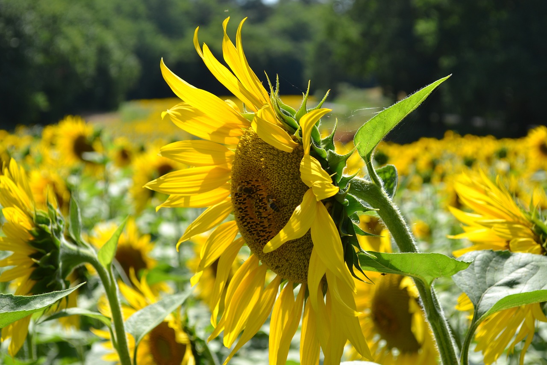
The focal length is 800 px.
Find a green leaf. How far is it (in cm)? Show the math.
Location: (412, 264)
Edge pixels: (359, 261), (466, 267)
Apparent span = √((466 − 359)² + (267 − 261)²) = 107 px
Real span ≈ 7.1 cm
Distance = focal length × real span / apparent span = 800 × 7.1 / 107 = 53.1 cm
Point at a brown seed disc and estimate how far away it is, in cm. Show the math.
Location: (269, 204)
Edge pixels: (251, 129), (290, 280)
Apparent span = √((290 − 251)² + (280 − 129)²) = 156 px
Real span ≈ 11.9 cm
Distance = focal length × real span / apparent span = 800 × 11.9 / 156 = 61.0 cm
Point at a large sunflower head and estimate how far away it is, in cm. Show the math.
Location: (266, 210)
Edge pixels: (195, 34), (326, 363)
Apparent span = √((326 − 195)² + (363 − 34)²) = 354 px
Real span ≈ 27.1 cm
Distance = focal length × real span / apparent span = 800 × 27.1 / 354 = 61.2 cm
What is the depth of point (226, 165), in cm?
66.1
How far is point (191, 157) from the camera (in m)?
0.659
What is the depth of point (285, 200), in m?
0.600
